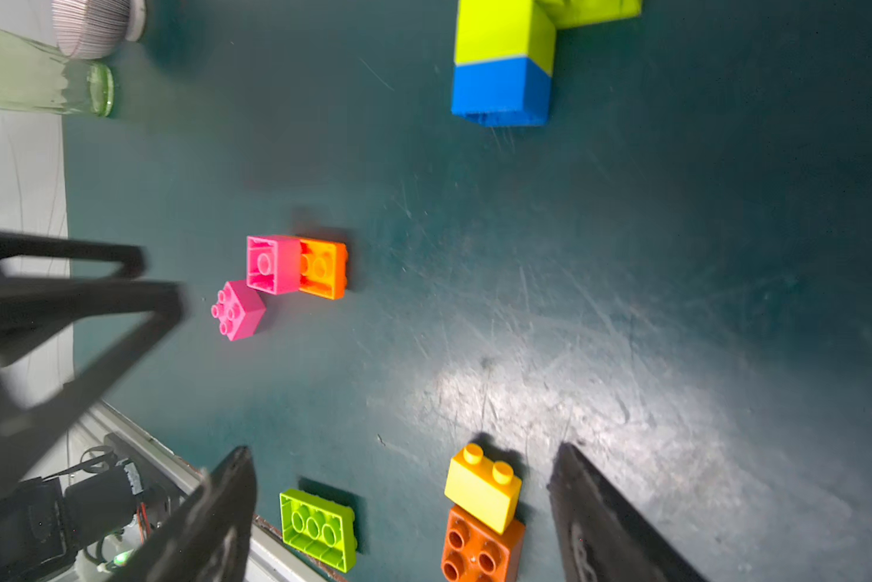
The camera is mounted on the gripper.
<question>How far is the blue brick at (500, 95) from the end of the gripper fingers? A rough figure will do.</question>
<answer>13 centimeters</answer>
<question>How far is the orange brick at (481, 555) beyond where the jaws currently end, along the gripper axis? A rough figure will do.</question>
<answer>4 centimeters</answer>
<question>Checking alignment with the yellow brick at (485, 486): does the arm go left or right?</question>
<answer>right</answer>
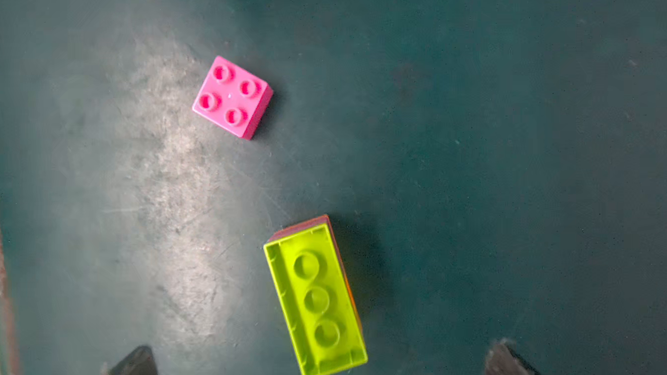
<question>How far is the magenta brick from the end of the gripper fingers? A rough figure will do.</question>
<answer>14 centimeters</answer>
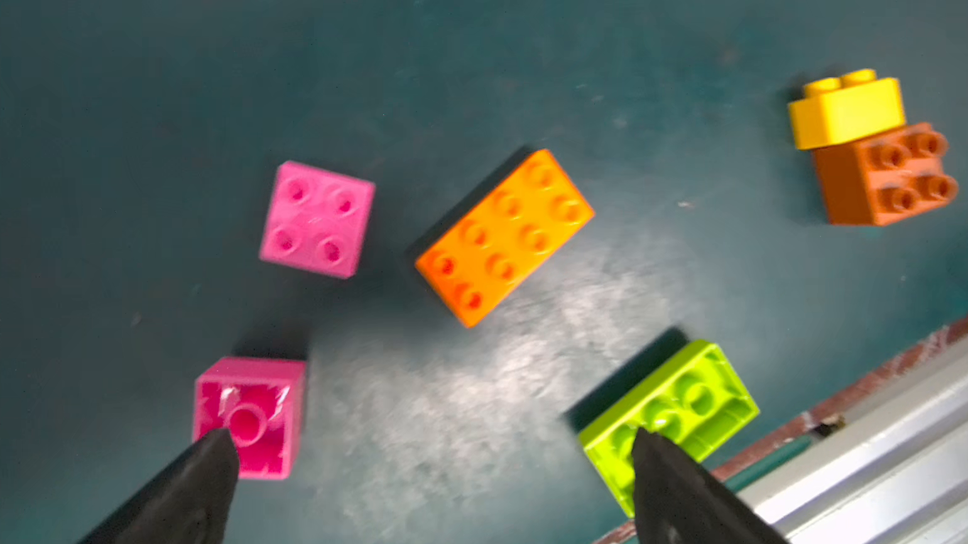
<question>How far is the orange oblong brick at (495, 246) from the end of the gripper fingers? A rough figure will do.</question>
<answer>8 centimeters</answer>
